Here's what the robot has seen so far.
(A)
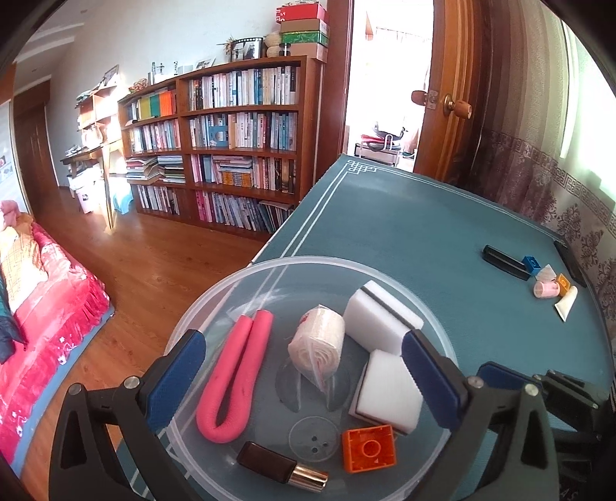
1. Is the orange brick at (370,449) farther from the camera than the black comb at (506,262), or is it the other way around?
The black comb
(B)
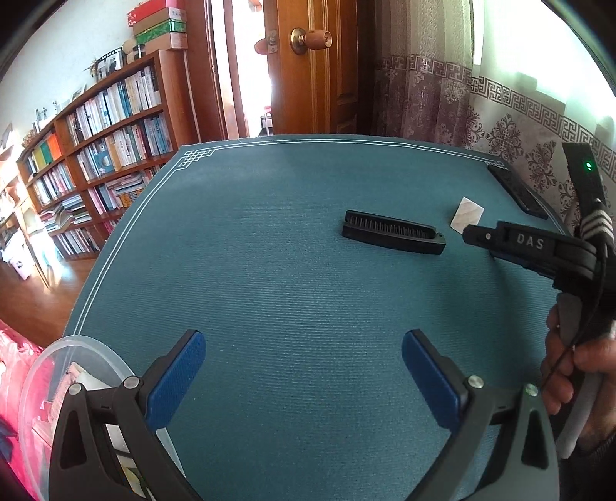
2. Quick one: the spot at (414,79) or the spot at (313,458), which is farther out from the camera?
The spot at (414,79)
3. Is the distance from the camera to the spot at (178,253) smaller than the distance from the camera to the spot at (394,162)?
Yes
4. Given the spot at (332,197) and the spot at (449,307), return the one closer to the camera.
The spot at (449,307)
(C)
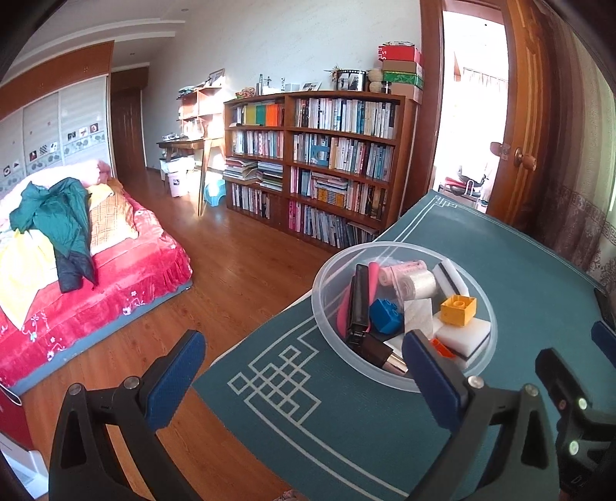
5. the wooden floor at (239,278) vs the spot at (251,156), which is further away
The spot at (251,156)
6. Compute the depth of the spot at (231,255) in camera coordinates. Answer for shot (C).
158.4cm
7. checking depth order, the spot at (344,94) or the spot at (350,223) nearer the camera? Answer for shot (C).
The spot at (344,94)
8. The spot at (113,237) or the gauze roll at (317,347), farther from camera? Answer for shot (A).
The spot at (113,237)
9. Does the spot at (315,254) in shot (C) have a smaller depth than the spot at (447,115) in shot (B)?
No
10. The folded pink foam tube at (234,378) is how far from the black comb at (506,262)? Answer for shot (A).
39.7cm
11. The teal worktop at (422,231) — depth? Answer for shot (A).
33.6cm
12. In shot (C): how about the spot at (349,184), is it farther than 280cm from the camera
No
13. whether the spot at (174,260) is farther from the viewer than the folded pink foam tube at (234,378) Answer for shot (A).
Yes
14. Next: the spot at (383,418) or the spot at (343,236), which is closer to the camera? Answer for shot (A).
The spot at (383,418)
